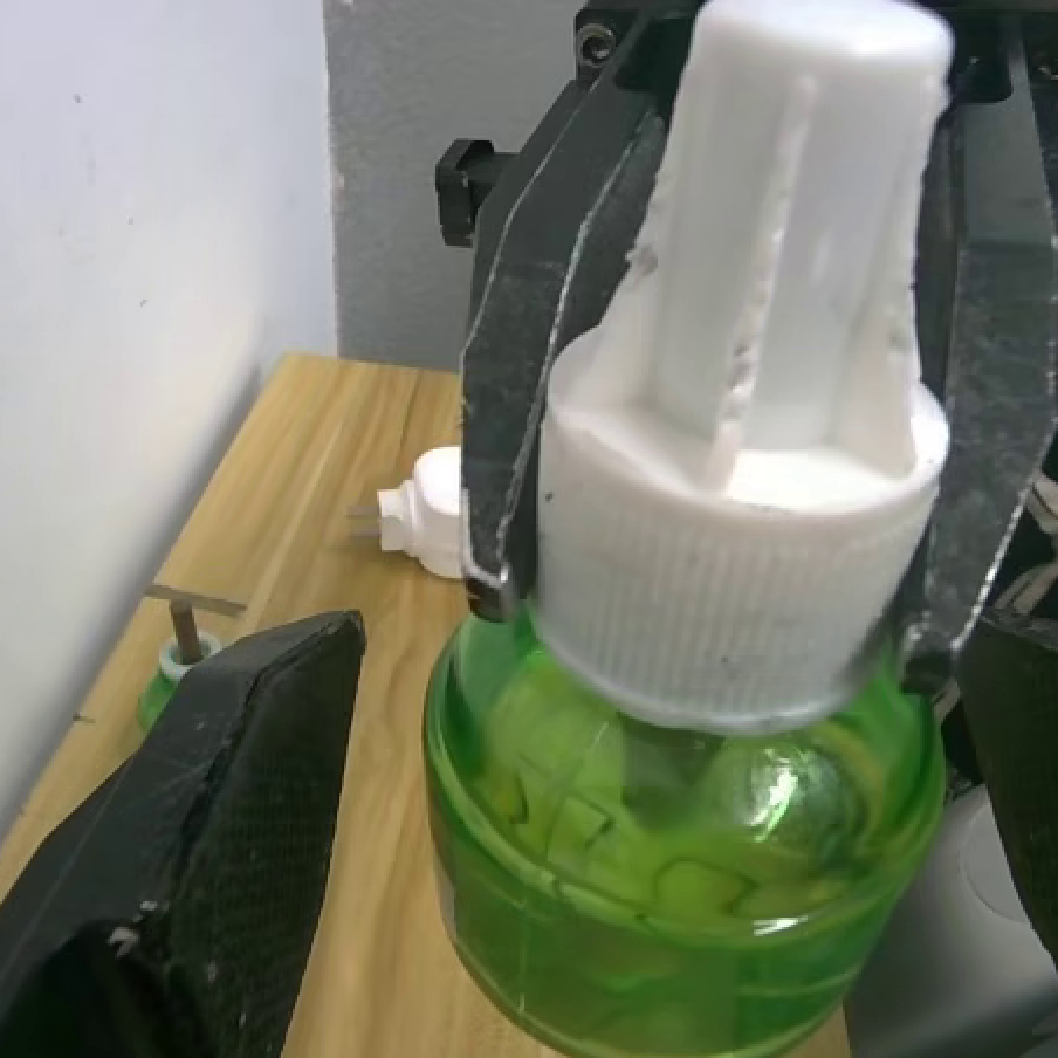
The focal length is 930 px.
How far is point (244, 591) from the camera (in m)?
0.41
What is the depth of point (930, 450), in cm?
6.6
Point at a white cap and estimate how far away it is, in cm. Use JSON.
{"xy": [679, 392], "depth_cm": 6.5}
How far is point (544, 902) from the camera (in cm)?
8.3
